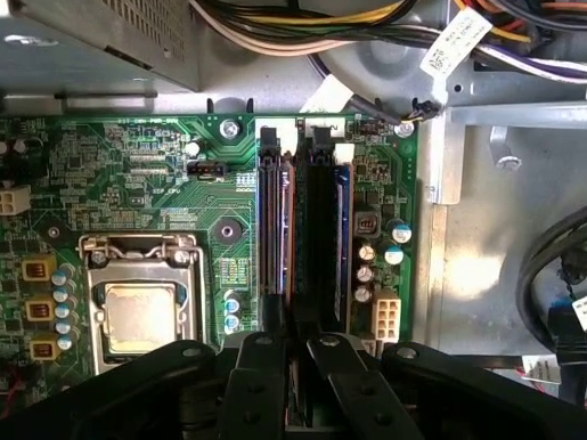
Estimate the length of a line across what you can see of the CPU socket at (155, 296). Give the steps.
True size ≈ 5.0 cm
Endpoints: (89, 305), (205, 291)
Size in pixels = sqrt((205 - 89)^2 + (305 - 291)^2) = 117 px
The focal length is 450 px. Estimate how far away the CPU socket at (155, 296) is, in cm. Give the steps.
Depth = focal length * true size / size in pixels = 450 * 5.0 / 117 = 19.2 cm
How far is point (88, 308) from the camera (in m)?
0.196
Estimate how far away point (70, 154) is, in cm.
18.9
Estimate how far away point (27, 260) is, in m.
0.189
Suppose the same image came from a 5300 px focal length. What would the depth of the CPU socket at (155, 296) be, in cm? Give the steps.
Depth = focal length * true size / size in pixels = 5300 * 5.0 / 117 = 226.5 cm
